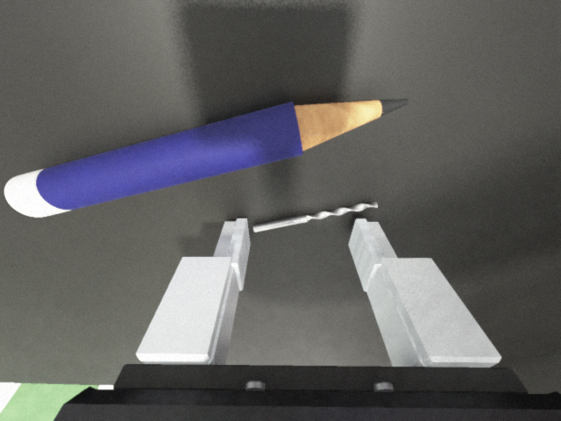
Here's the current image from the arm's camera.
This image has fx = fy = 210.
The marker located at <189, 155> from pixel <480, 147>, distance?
122mm
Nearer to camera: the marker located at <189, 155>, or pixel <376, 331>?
The marker located at <189, 155>
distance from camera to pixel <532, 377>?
346mm
